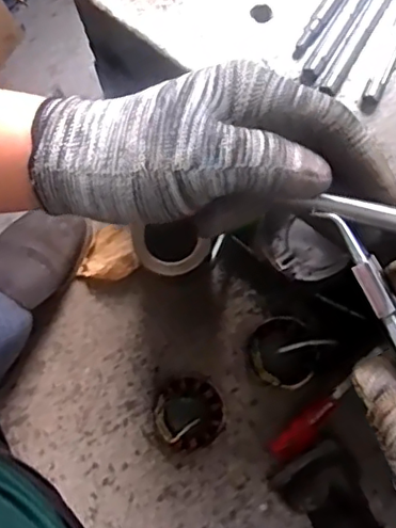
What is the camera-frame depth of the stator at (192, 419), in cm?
75.4
